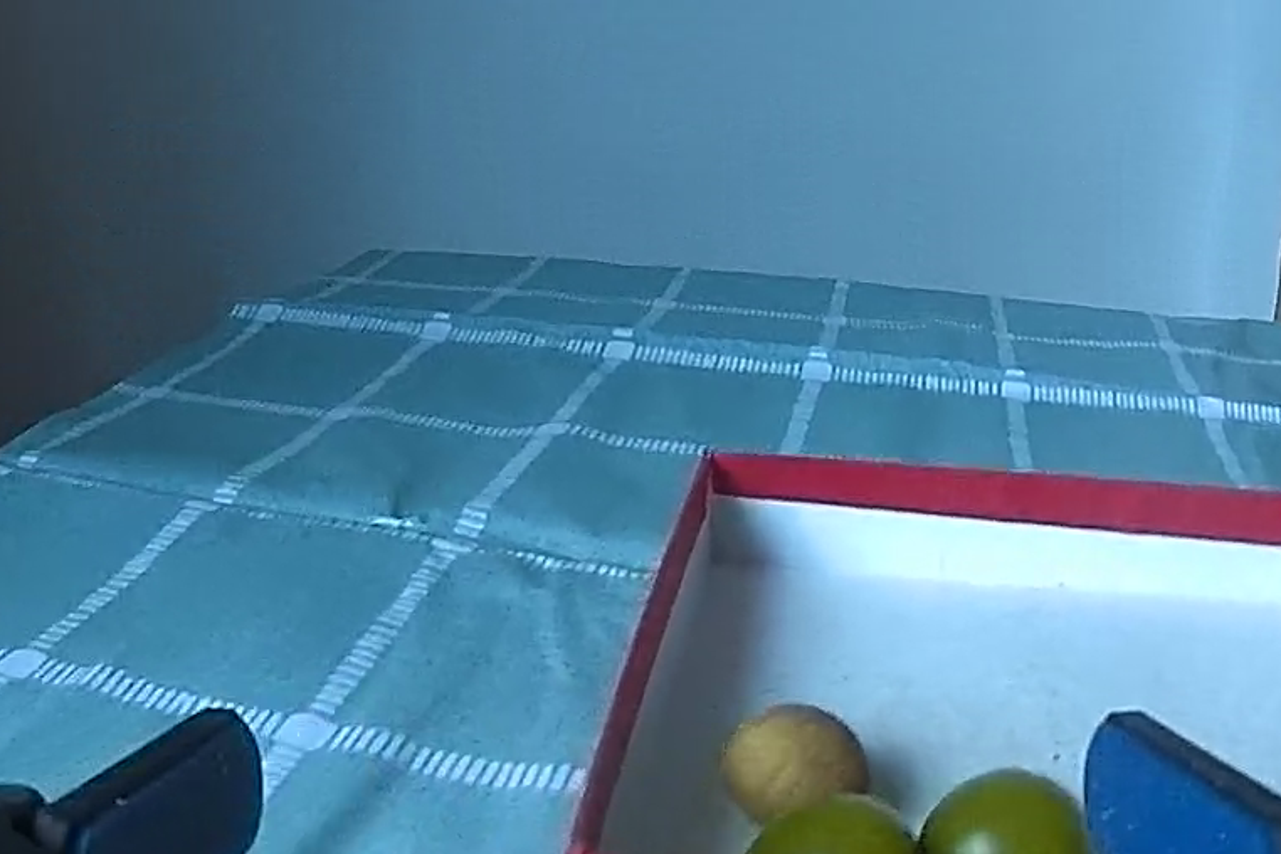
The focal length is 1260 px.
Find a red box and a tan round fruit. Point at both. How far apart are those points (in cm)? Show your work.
Red box: at (1149, 505), depth: about 36.2 cm
Tan round fruit: at (790, 760), depth: about 24.8 cm
Difference in the image plane: about 12.8 cm
Depth difference = 36.2 - 24.8 = 11.4 cm
Distance = sqrt(difference in the image plane^2 + depth difference^2) = sqrt(12.8^2 + 11.4^2) = 17.1 cm
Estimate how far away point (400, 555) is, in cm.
37.7
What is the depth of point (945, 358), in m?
0.594
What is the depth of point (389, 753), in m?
0.282
